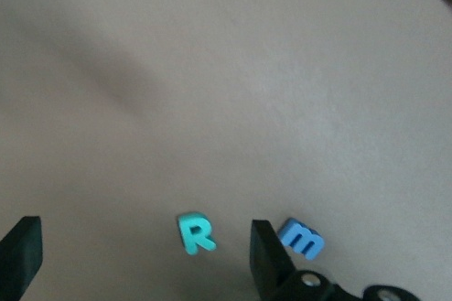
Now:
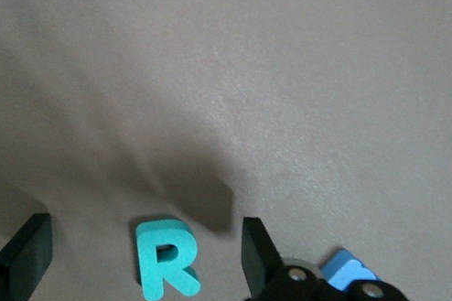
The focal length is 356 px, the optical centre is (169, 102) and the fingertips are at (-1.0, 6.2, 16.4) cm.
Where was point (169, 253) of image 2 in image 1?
[197, 230]
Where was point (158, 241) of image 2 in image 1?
[191, 225]
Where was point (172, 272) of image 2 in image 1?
[200, 239]
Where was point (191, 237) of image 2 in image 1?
[207, 222]
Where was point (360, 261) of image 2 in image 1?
[310, 229]
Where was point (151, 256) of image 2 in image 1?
[188, 232]
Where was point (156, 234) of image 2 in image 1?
[189, 221]
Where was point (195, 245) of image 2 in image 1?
[210, 226]
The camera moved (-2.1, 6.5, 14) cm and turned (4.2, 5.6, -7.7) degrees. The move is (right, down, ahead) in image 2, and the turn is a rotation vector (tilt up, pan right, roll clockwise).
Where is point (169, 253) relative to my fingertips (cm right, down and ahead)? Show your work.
Same point in image 1: (197, 230)
Lens distortion: small
With the camera's turn undone = (197, 230) rotated by (-4.2, -5.6, 7.7) degrees = (143, 261)
Disparity in x = 143 − 169 = -26 px
Pixels from centre = 143 − 169 = -26 px
Depth = (focal length × move right − pixels from centre × move ahead) ÷ disparity = (356 × (-2.1) − (-26) × 14) ÷ (-26) = (-747.6 − (-364)) ÷ (-26) = -383.6 ÷ (-26) = 14.8 cm
Right of the camera = (x − centre x) × depth ÷ focal length = (169 − 169) × 14.8 ÷ 356 = 0.0 cm
Down from the camera = (y − centre y) × depth ÷ focal length = (253 − 102) × 14.8 ÷ 356 = 6.3 cm
From the fingertips = (right, down, depth) − fingertips = (0.0, 6.3, 14.8) − (-1.0, 6.2, 16.4) = (1.0, 0.1, -1.6) cm
Is that point where the fingertips would close? yes
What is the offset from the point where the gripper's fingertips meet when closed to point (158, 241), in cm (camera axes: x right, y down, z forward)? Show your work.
Same point in image 1: (191, 225)
Lens distortion: small
With the camera's turn undone = (191, 225) rotated by (-4.2, -5.6, 7.7) degrees = (137, 255)
Disparity in x = 137 − 158 = -21 px
Pixels from centre = 137 − 169 = -32 px
Depth = (focal length × move right − pixels from centre × move ahead) ÷ disparity = (356 × (-2.1) − (-32) × 14) ÷ (-21) = (-747.6 − (-448)) ÷ (-21) = -299.6 ÷ (-21) = 14.3 cm
Right of the camera = (x − centre x) × depth ÷ focal length = (158 − 169) × 14.3 ÷ 356 = -0.4 cm
Down from the camera = (y − centre y) × depth ÷ focal length = (241 − 102) × 14.3 ÷ 356 = 5.6 cm
From the fingertips = (right, down, depth) − fingertips = (-0.4, 5.6, 14.3) − (-1.0, 6.2, 16.4) = (0.6, -0.6, -2.1) cm
Is that point where the fingertips would close? yes
